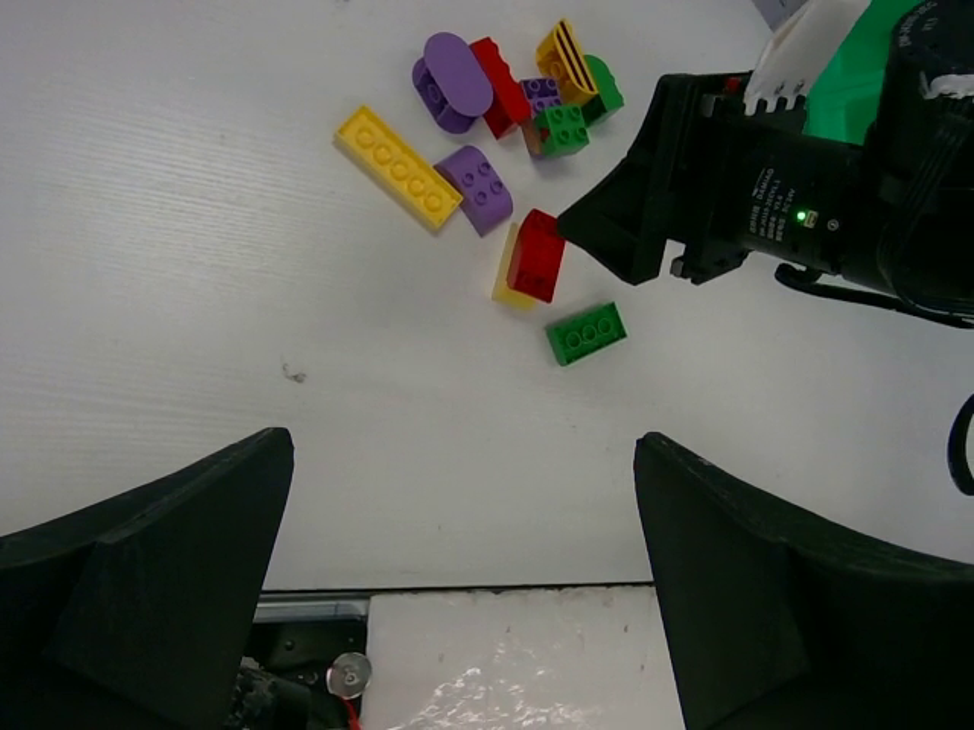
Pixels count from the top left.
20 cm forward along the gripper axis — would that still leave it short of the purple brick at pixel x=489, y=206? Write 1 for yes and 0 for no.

1

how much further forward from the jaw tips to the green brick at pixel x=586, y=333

about 23.9 cm

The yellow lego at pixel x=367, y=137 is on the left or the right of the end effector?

left

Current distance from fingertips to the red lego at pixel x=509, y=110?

about 34.9 cm

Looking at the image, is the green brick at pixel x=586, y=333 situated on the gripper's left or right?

right

